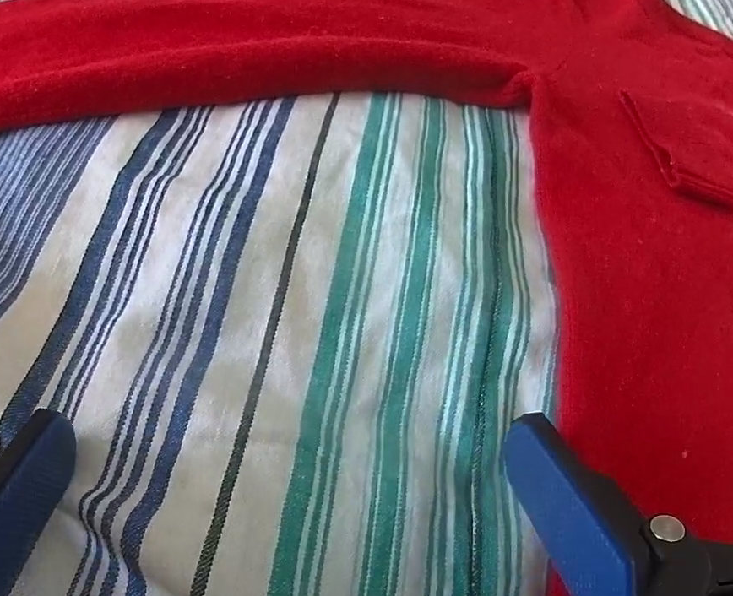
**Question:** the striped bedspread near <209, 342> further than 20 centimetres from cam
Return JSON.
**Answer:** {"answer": false}

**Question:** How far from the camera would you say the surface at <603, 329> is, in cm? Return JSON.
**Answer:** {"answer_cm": 15.2}

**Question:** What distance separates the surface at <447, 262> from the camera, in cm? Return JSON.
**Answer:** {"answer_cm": 15.6}

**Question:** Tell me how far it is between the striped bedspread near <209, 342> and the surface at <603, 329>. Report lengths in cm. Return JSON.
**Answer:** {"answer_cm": 11.7}

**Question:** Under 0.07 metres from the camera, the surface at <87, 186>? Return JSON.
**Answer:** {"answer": false}

